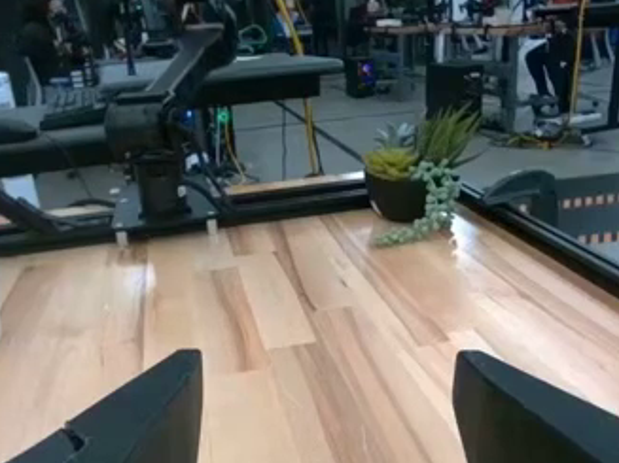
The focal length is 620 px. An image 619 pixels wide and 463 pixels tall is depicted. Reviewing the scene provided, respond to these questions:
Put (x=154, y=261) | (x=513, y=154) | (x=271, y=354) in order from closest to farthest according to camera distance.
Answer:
(x=271, y=354) → (x=154, y=261) → (x=513, y=154)

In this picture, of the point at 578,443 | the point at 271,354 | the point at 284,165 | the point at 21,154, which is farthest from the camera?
the point at 284,165

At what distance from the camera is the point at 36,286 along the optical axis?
604 mm

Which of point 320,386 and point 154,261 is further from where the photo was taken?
point 154,261

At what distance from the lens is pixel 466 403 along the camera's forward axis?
3.98 inches

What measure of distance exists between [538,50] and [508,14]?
334mm

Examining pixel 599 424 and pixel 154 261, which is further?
pixel 154 261

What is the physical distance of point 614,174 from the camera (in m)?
3.582

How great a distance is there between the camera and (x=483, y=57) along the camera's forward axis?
4.421 meters

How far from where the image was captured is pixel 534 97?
4.337 meters

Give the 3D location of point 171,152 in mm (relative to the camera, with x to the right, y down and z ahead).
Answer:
(-162, -92, 713)

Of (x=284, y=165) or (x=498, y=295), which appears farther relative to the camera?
(x=284, y=165)

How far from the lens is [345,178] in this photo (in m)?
0.841

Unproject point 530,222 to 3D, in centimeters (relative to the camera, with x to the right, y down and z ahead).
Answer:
(22.7, -0.9, 64.3)

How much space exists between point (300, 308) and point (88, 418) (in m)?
0.455

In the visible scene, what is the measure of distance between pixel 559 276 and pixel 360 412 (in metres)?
0.271

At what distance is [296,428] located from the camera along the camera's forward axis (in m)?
0.372

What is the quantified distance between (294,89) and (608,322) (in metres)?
0.913

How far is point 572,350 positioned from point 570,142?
4.219 meters

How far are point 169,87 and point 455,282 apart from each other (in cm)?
38.8

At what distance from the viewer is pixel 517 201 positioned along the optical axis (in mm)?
708

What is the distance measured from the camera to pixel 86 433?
0.226ft

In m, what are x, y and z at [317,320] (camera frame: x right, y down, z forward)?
(0.006, 0.074, 0.506)
